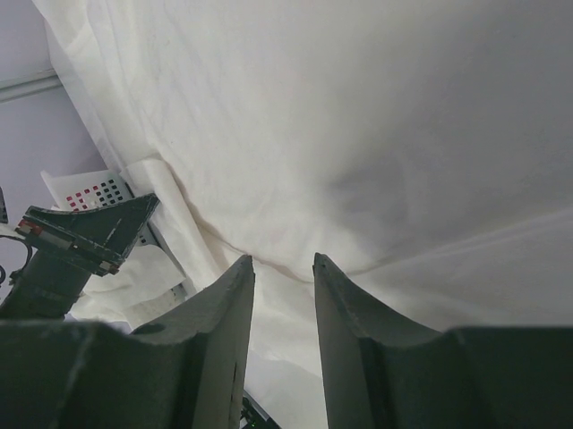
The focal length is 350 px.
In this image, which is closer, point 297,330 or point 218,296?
point 218,296

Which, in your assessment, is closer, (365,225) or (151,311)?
(365,225)

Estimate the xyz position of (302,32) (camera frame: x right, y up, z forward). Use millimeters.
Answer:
(5, 66, 122)

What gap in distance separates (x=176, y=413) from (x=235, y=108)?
6.23 inches

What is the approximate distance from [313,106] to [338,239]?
0.204ft

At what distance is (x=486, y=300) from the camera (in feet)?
0.367

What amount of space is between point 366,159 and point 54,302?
345 millimetres

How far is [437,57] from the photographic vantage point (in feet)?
0.294

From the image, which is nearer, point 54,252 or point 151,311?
point 54,252

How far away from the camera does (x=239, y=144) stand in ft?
0.654

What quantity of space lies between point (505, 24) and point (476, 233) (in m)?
0.056

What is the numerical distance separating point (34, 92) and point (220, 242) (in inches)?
26.48

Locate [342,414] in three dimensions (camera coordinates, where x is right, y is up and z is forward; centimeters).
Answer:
(1.1, -4.0, 7.0)

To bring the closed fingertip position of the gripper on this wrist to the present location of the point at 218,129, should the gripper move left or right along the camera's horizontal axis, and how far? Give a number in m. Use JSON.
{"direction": "left", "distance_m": 0.041}

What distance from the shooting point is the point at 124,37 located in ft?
0.835

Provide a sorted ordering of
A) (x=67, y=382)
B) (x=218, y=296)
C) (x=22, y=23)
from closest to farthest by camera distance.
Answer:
(x=67, y=382)
(x=218, y=296)
(x=22, y=23)

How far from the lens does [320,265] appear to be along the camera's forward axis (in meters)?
0.126

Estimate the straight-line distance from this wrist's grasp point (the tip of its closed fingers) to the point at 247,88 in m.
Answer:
0.084

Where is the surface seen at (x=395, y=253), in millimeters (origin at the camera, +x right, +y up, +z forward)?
(42, -13, 137)

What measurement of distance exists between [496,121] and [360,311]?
5.8cm

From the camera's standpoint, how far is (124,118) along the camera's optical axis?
14.61 inches

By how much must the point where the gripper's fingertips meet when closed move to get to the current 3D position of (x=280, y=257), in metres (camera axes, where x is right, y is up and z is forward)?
(-0.003, -0.007, 0.077)

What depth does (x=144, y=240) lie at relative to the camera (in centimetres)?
60.9

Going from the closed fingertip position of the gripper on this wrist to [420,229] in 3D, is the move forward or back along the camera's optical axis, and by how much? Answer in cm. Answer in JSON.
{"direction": "back", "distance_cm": 2.8}

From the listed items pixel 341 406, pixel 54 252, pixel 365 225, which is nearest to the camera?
pixel 341 406

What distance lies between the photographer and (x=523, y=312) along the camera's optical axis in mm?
103

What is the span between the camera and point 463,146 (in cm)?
9.5
